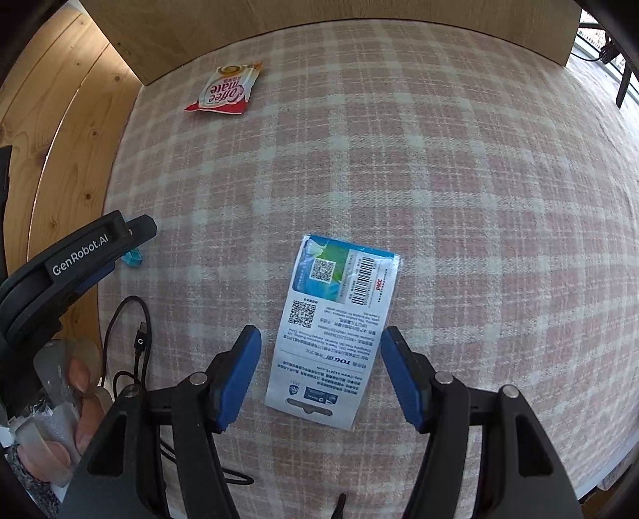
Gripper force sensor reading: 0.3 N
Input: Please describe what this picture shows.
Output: The picture shows a wrist or gripper camera's view of a checked cloth on which a printed package and a small red and white packet are lying, with black gripper jaws at the lower edge.
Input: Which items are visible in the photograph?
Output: A small red and white wrapper, a white and blue package with printed labels, a checked cloth, a black cable, part of a hand, and black gripper parts are visible.
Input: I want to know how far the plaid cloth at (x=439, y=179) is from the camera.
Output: 136 mm.
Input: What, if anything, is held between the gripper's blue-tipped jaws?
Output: Nothing is being held.
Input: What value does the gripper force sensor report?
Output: 0.3 N
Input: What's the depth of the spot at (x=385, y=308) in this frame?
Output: 131 mm.
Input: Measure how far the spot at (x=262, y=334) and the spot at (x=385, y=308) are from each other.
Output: 76 mm.
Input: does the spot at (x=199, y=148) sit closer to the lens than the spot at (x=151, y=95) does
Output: Yes.
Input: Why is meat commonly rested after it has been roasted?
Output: Resting allows the juices to redistribute, so that less liquid is lost when the meat is carved.
